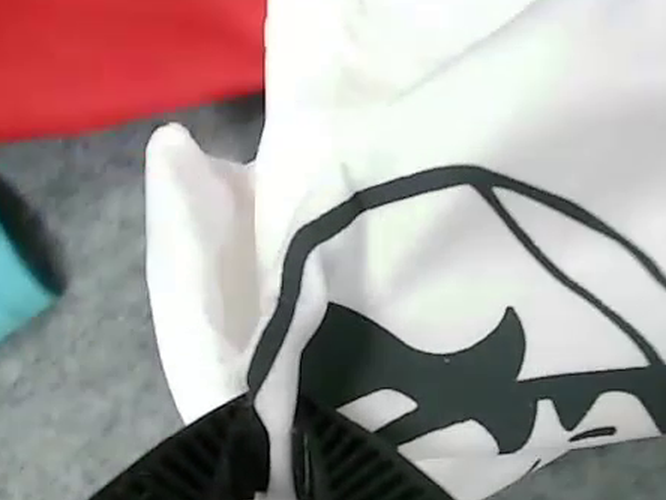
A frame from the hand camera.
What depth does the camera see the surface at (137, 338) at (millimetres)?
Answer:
195mm
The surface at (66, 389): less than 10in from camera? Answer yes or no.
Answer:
yes
